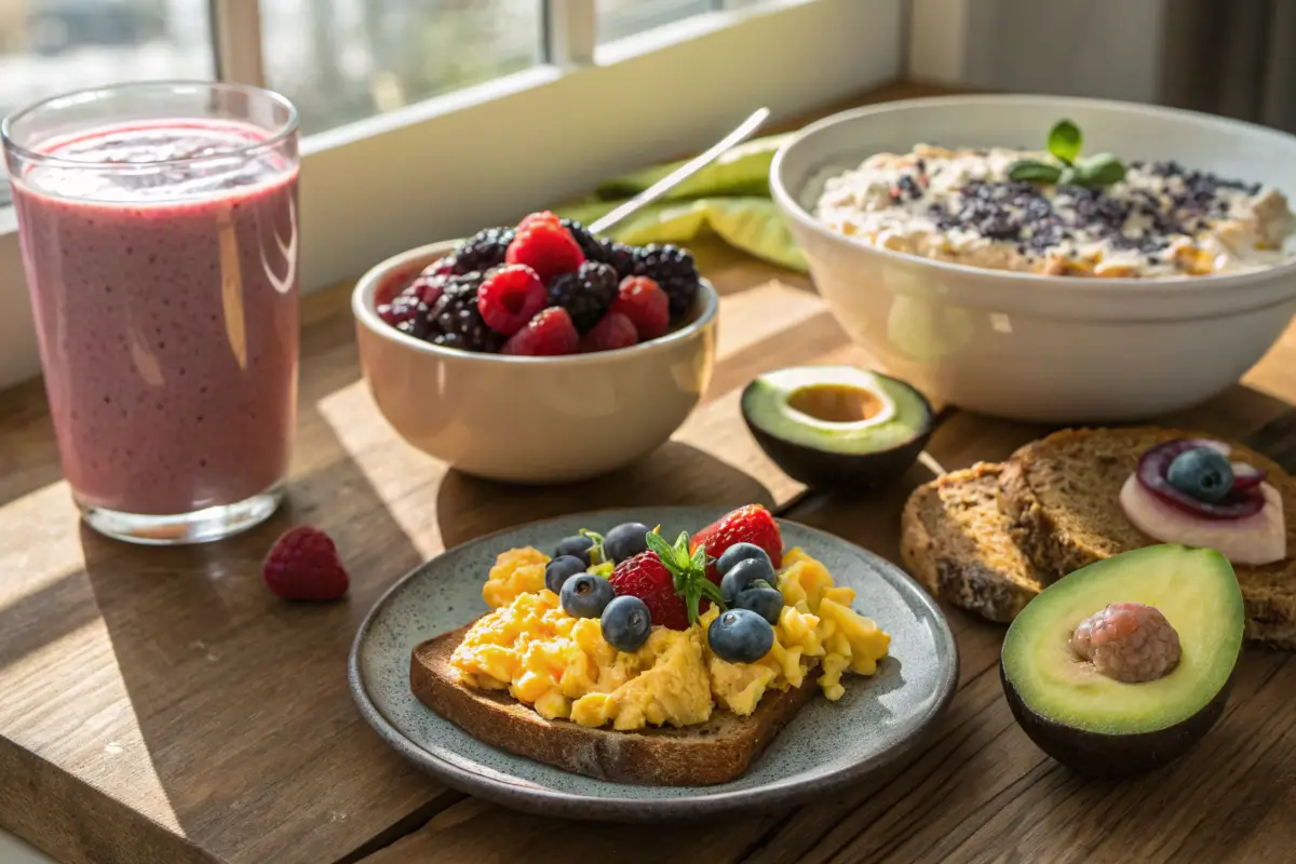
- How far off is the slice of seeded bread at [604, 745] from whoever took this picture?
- Roughly 800 millimetres.
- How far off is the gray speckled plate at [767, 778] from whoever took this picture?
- Roughly 801 millimetres.
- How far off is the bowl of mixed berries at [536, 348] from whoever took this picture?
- Roughly 961 millimetres.
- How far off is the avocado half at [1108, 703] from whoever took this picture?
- Roughly 805 millimetres.
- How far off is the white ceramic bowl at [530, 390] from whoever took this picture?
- Roughly 962 millimetres.
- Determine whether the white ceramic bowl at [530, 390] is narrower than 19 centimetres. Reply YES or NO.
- YES.
